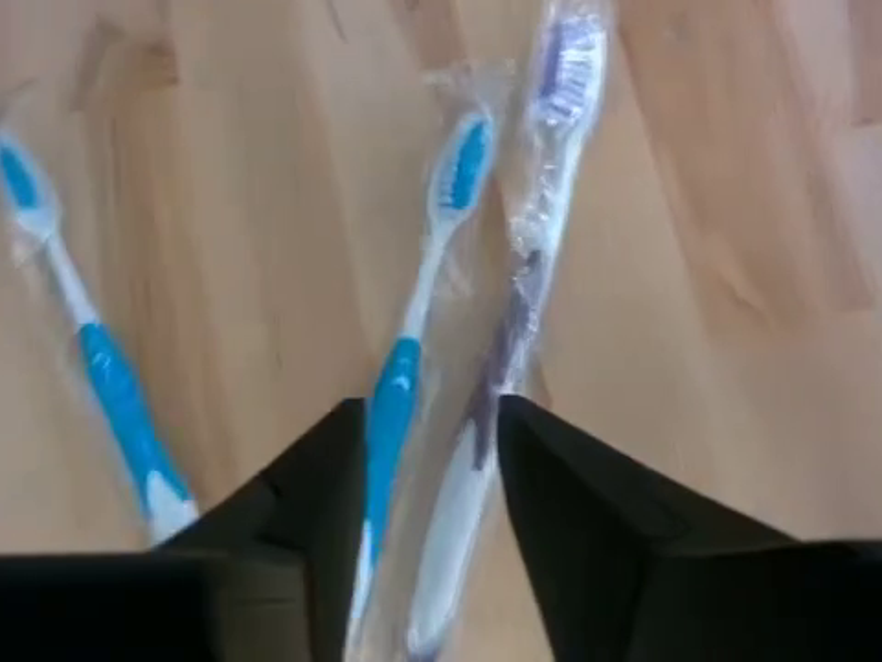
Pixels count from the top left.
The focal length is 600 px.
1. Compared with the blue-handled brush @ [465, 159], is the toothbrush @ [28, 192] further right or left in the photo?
Left
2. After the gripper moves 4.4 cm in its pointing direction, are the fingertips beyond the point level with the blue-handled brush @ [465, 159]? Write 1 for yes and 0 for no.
0
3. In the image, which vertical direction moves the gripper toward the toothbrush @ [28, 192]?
Up
